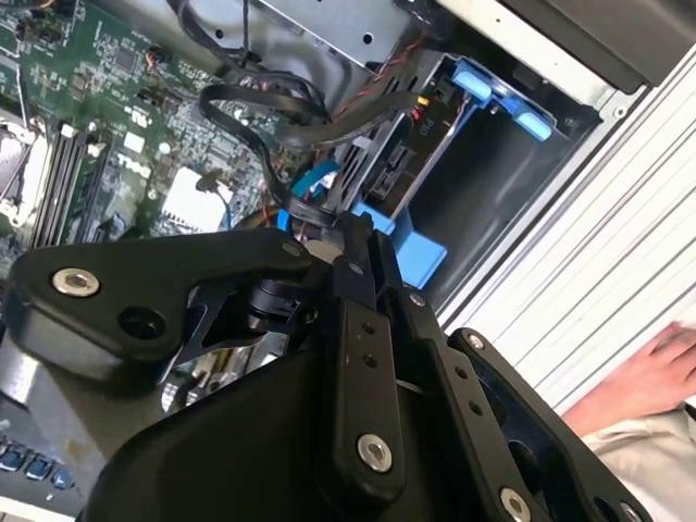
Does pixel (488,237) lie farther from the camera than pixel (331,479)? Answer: Yes.
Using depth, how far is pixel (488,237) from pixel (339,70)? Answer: About 0.181 m apart.
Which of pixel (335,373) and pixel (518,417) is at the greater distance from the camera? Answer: I think pixel (518,417).
